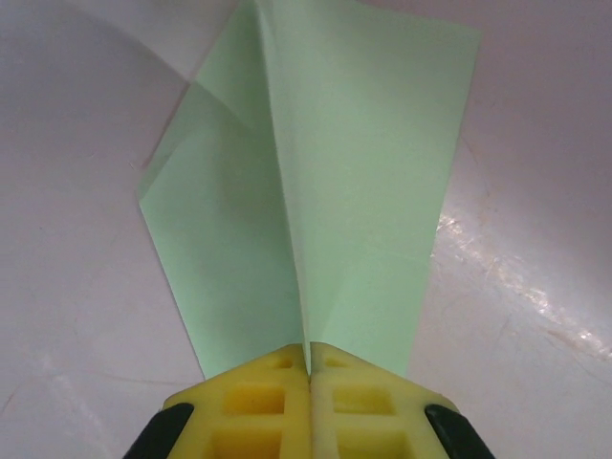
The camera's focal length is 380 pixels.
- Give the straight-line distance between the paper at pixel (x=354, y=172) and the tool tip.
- 6.4 centimeters.
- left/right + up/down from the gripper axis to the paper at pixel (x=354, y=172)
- Right: 1.5 centimeters, then up: 3.3 centimeters.
